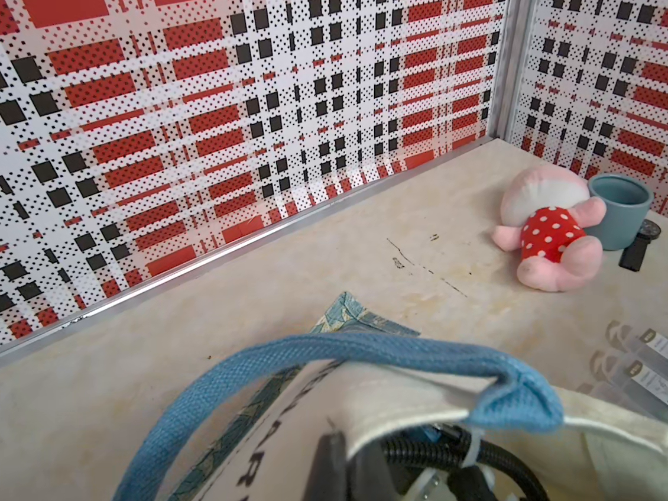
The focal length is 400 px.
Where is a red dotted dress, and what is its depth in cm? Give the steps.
Location: (550, 232)
Endpoints: (529, 219), (562, 252)
Apparent span = sqrt((562 - 529)^2 + (252 - 219)^2) = 47 px
True span: about 5.5 cm
Depth = focal length * true span / apparent span = 400 * 5.5 / 47 = 46.8 cm
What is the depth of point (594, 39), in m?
0.644
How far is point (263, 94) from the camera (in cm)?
55.6
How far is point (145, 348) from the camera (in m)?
0.480
